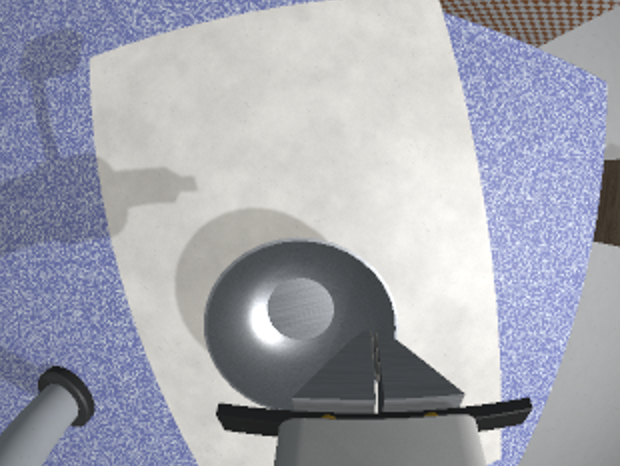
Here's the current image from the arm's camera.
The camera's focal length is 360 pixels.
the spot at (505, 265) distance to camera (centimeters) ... 39
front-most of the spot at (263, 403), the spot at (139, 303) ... spot at (263, 403)
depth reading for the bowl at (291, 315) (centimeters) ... 38
